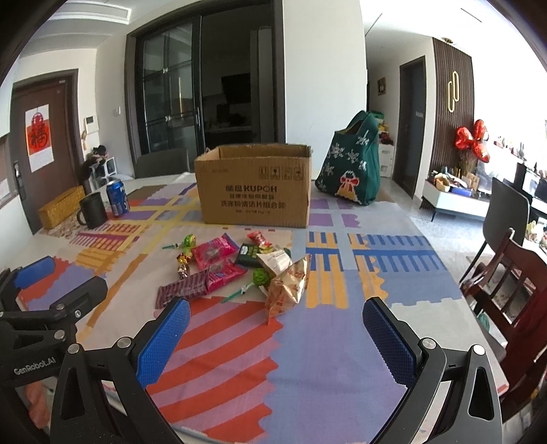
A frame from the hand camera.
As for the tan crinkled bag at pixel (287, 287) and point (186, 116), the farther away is point (186, 116).
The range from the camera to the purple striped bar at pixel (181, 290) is 10.7 in.
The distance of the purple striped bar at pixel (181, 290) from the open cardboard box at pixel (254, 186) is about 9.1 in.
